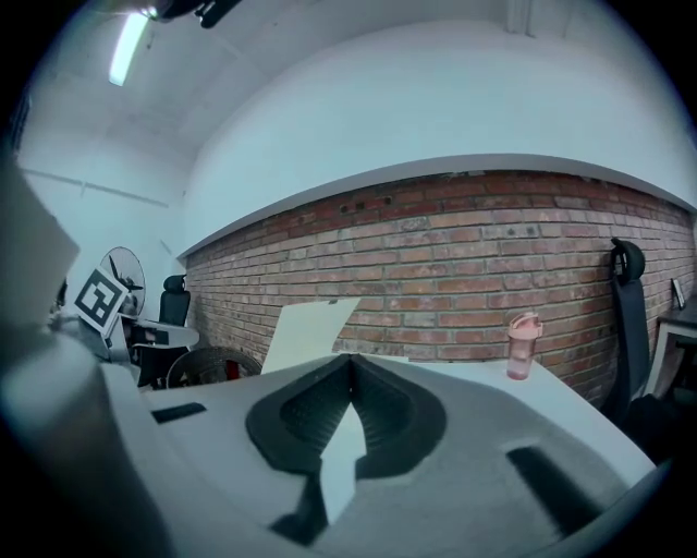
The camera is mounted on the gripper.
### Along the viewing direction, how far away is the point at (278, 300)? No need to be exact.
It's 82 centimetres away.

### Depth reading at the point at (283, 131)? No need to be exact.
73 centimetres.

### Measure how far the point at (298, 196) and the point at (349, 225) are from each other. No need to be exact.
roughly 26 centimetres

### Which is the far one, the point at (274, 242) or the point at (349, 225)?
I think the point at (274, 242).

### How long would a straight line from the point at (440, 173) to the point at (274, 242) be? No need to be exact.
About 87 centimetres apart.

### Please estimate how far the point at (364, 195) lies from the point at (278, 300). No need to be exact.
I'd say 67 centimetres.

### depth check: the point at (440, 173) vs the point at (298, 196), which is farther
Farther: the point at (298, 196)

